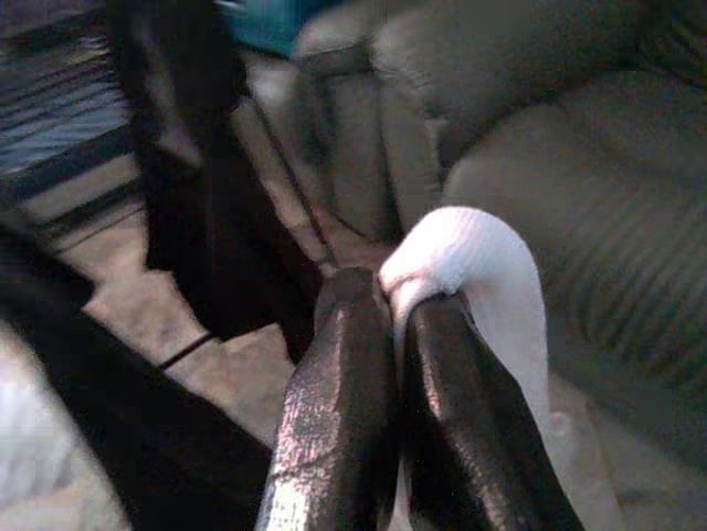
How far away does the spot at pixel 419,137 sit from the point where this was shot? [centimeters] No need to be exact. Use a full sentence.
The distance between the lens and the spot at pixel 419,137 is 62 cm.
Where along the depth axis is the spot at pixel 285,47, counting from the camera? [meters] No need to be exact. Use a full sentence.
The spot at pixel 285,47 has a depth from the camera of 0.82 m.
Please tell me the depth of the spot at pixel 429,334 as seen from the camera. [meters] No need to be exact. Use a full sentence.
From the viewpoint of this photo, the spot at pixel 429,334 is 0.07 m away.
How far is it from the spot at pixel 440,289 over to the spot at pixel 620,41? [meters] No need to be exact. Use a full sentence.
The segment joining the spot at pixel 440,289 and the spot at pixel 620,41 has a length of 0.96 m.
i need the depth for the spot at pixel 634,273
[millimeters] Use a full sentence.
From the lens, the spot at pixel 634,273 is about 473 mm away.
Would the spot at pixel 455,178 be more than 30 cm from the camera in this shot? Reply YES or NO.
YES
